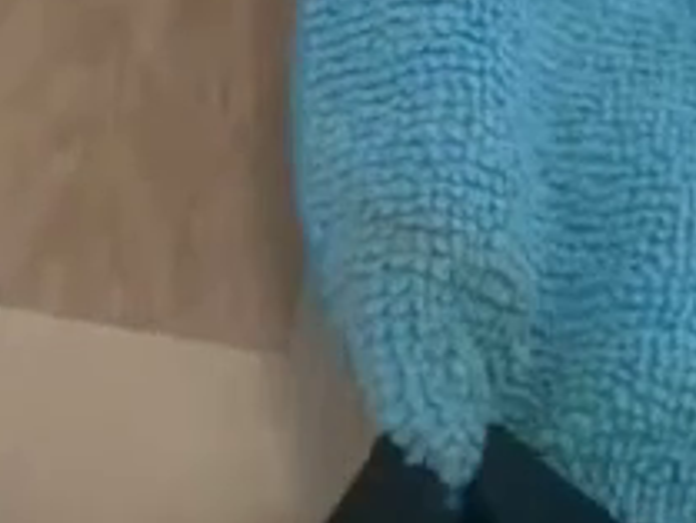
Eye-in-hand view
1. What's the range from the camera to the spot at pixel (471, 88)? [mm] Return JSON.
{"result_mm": 112}
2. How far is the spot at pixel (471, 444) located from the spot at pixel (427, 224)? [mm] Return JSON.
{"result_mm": 22}
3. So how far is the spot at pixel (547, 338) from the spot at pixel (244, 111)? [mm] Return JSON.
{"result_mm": 40}
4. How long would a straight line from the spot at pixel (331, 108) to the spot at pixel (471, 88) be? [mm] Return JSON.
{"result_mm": 15}
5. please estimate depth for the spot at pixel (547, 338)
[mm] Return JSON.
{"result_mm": 109}
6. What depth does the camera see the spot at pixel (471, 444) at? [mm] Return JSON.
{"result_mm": 100}
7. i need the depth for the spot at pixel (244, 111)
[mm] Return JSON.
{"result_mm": 116}
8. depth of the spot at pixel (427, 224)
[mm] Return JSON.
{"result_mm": 107}
